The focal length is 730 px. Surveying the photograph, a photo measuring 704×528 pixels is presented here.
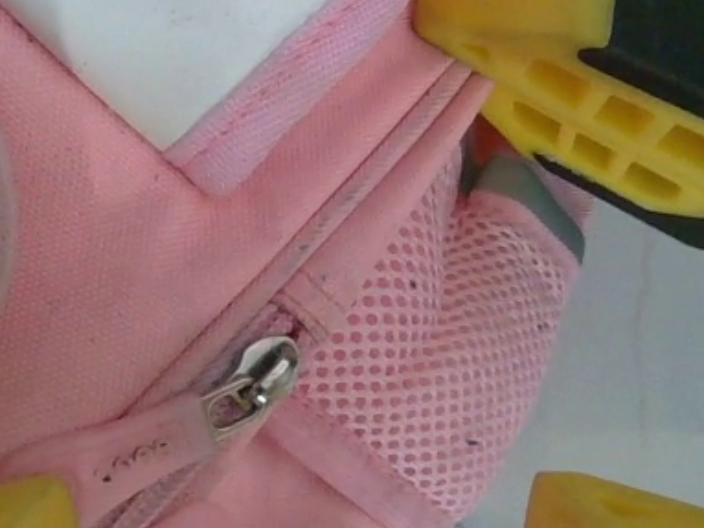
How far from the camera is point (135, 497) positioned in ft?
0.304

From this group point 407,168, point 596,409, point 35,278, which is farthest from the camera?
point 596,409

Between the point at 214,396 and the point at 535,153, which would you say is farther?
the point at 535,153

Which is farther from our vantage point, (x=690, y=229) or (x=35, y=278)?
(x=690, y=229)

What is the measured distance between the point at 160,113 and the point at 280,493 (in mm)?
60

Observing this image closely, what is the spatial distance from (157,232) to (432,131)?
0.055 metres

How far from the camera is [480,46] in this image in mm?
127

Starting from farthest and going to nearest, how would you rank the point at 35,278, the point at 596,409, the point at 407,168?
the point at 596,409 → the point at 407,168 → the point at 35,278

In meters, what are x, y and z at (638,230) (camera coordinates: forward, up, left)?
(0.335, 0.015, -0.128)

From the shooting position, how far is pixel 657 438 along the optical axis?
0.316 metres

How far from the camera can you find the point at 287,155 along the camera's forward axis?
11.2 cm

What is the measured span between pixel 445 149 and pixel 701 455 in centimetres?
27.3

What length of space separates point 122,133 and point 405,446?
6.7 cm

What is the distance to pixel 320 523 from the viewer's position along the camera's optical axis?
0.115m

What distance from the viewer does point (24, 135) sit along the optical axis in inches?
3.45

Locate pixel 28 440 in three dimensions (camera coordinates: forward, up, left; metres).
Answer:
(0.087, -0.022, 0.040)

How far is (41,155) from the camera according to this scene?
0.291 ft

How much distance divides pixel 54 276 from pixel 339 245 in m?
0.043

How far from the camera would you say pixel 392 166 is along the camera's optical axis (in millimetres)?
123

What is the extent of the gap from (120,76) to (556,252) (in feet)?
0.314

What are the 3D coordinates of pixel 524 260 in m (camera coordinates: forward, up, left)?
(0.146, 0.001, -0.034)

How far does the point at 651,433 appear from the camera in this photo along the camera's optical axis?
1.030 ft
